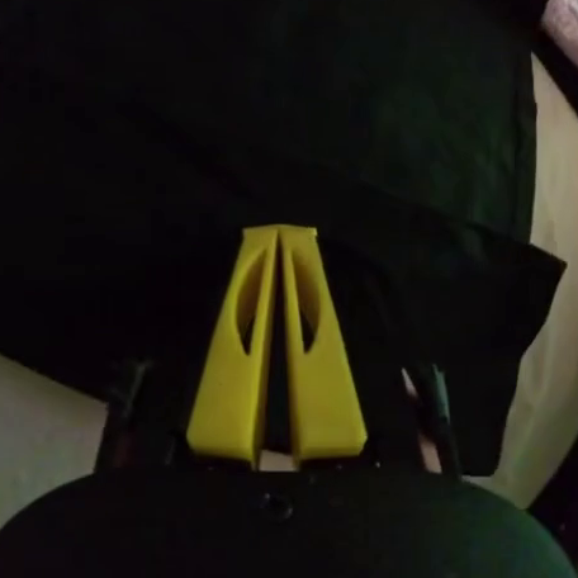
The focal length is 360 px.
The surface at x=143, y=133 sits 18.2 centimeters from the camera.
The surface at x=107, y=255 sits 17.8 centimeters from the camera.
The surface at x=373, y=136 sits 22.1 centimeters from the camera.
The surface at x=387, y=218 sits 22.1 centimeters from the camera.
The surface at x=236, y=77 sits 19.7 centimeters from the camera.
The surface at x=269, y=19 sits 20.3 centimeters from the camera.
